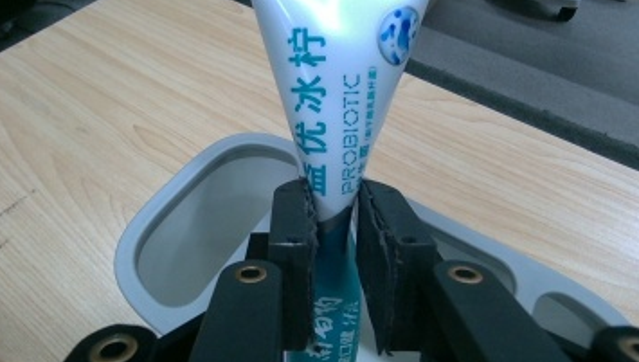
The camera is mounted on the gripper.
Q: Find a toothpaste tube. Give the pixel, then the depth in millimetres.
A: (x=333, y=87), 76 mm
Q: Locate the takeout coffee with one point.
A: Can't see any takeout coffee.
